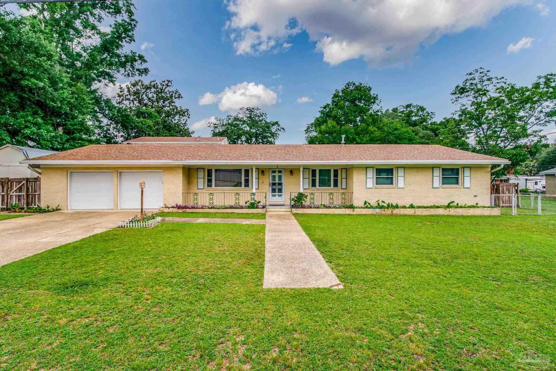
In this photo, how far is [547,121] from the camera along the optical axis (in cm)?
1702

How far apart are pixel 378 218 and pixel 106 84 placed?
28110mm

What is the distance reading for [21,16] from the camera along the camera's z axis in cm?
1473

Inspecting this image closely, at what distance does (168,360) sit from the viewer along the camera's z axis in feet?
6.68

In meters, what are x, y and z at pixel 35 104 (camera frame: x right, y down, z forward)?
(-17.09, -5.69, 15.80)

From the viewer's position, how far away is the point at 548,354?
7.13 feet

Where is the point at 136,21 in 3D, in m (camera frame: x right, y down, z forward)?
(-14.35, -16.68, 22.80)

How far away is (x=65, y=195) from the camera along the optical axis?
440 inches

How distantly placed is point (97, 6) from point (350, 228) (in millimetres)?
30046

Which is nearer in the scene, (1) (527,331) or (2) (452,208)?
(1) (527,331)

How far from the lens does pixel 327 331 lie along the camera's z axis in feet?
7.99

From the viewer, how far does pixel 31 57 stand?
1414 cm

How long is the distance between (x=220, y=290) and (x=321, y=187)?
34.0 ft

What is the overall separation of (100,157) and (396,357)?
13.8 m

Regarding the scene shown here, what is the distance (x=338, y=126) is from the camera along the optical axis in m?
27.8

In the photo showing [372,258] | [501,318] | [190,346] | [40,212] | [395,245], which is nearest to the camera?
[190,346]

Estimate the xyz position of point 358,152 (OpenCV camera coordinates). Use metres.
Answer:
(4.73, -1.94, 13.16)

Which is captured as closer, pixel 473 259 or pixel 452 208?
pixel 473 259

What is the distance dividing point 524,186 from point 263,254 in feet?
150

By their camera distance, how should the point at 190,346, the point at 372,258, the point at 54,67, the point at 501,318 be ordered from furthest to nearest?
the point at 54,67 > the point at 372,258 > the point at 501,318 > the point at 190,346

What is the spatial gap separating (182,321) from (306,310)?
148 centimetres

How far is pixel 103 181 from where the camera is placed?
11.6m
